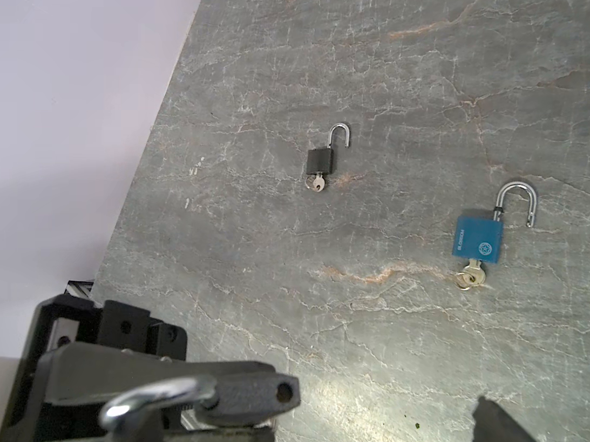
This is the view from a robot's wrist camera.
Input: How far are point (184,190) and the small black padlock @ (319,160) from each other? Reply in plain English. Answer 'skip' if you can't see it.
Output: About 25.4 cm, straight-line.
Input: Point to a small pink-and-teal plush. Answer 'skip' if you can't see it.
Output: skip
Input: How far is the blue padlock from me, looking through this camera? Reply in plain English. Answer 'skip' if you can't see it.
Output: It's 31.3 cm away.
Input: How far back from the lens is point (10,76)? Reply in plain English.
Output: Somewhere near 54.4 cm.
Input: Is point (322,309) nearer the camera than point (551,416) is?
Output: no
